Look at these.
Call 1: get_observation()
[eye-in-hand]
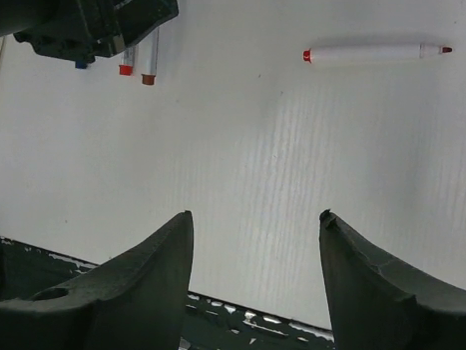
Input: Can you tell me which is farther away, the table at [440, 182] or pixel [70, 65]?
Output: Pixel [70, 65].
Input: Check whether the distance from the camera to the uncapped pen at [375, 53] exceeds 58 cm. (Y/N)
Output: N.
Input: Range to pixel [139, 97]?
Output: Around 32.2 cm.
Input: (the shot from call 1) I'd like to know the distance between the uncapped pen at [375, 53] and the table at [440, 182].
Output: Around 8.8 cm.
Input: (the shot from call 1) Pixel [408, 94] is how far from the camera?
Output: Around 23.0 cm.
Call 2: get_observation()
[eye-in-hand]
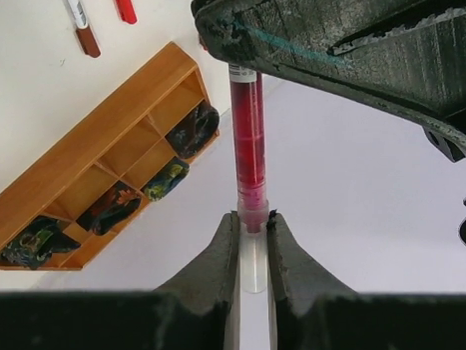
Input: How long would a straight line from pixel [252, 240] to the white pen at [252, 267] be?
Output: Around 1.2 cm.
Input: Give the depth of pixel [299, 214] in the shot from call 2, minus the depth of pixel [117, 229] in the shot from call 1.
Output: 43.8 cm.
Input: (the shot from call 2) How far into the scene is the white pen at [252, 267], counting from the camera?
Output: Around 14.5 cm.
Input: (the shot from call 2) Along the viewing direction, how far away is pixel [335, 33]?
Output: Around 9.9 cm.
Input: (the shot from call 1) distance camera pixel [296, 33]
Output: Around 25.8 cm.
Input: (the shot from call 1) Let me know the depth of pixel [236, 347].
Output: Around 30.2 cm.
